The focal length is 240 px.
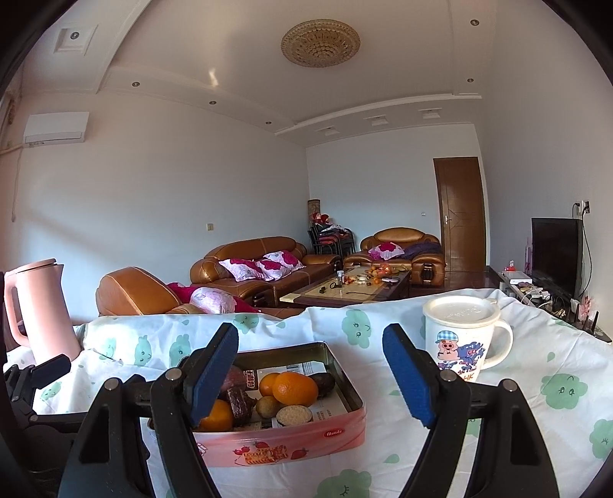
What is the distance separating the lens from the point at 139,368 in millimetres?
291

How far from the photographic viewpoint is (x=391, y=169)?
4.05 meters

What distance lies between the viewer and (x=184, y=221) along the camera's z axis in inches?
99.53

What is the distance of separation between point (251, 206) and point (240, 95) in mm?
1714

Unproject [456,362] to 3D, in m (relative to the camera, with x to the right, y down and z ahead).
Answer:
(0.160, 0.107, 0.204)

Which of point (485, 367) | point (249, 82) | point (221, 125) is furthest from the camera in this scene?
point (221, 125)

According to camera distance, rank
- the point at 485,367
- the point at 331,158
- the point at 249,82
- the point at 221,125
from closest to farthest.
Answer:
the point at 485,367
the point at 249,82
the point at 221,125
the point at 331,158

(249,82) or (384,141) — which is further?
(384,141)

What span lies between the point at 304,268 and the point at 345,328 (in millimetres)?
2976

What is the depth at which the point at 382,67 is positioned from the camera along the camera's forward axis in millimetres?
2055

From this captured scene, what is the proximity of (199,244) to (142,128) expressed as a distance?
1667mm

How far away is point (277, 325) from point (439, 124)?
4.85 m

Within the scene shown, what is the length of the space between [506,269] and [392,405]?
232.1cm

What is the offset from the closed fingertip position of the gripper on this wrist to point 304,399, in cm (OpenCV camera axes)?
(-0.5, 9.7, 7.5)

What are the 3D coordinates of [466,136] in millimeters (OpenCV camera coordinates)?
(2963, -2404, 3228)

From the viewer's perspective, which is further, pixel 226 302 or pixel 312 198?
pixel 312 198

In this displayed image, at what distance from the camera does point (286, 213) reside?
4.20 m

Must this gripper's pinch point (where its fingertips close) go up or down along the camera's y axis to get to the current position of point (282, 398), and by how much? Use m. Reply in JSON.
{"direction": "down", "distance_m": 0.098}

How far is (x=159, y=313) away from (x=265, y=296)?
4.331 ft

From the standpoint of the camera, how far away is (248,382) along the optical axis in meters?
0.28

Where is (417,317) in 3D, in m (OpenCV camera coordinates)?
(0.170, 0.084, 0.337)

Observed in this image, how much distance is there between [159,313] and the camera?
104.5 cm

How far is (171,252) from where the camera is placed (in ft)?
7.84

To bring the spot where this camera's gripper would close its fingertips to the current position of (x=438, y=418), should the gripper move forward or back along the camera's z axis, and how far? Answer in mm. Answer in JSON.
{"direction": "back", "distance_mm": 75}

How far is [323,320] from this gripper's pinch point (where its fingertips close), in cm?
23.5

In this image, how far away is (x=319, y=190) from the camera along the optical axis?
4.79 m
